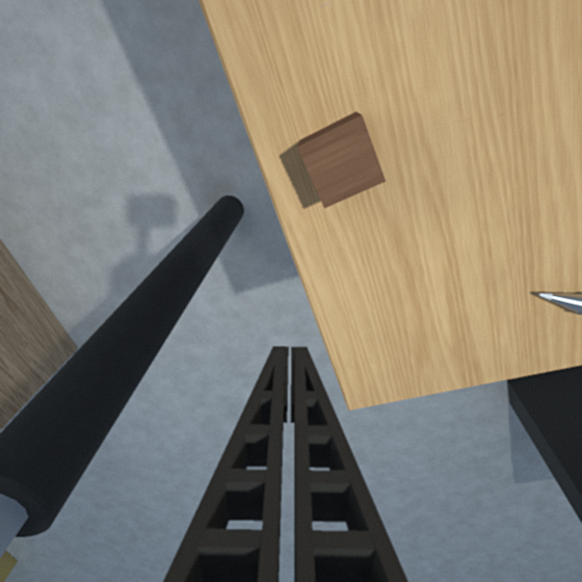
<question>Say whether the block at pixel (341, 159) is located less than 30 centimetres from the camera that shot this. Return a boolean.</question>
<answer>True</answer>
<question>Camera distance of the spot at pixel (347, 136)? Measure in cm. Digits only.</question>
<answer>16.6</answer>
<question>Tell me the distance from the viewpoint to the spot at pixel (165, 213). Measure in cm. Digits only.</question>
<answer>121.0</answer>
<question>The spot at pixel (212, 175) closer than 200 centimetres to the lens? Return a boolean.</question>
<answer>True</answer>
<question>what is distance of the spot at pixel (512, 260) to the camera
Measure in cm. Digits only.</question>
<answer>21.9</answer>
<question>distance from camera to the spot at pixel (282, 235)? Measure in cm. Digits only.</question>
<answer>121.7</answer>
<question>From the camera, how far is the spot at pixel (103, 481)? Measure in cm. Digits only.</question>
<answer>188.0</answer>
